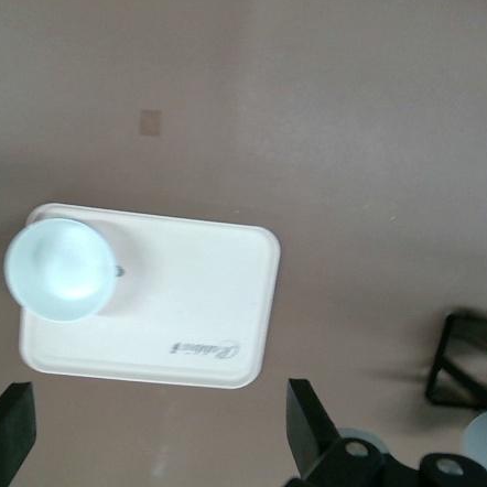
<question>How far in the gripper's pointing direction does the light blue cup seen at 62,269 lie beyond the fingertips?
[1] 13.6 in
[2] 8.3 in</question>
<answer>1</answer>
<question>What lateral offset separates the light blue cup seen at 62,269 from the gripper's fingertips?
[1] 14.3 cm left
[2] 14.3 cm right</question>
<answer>1</answer>
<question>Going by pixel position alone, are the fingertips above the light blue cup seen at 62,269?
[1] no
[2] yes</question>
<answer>1</answer>
